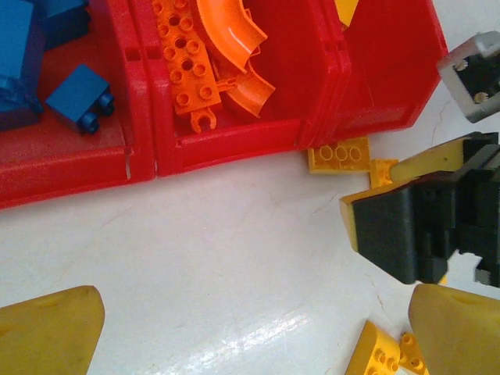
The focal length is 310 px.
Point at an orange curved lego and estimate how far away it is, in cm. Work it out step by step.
Position in the image: (231, 35)
Endpoints: (206, 44), (247, 15)
Span in the image = sqrt((247 - 206)^2 + (44 - 15)^2) = 50 px
Real span: about 3.4 cm
Depth = focal length * real span / span in the image = 310 * 3.4 / 50 = 21.1 cm
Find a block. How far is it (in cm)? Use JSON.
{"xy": [83, 98], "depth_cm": 17.6}
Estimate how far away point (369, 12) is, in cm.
28.9
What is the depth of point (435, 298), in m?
0.081
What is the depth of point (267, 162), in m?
0.260
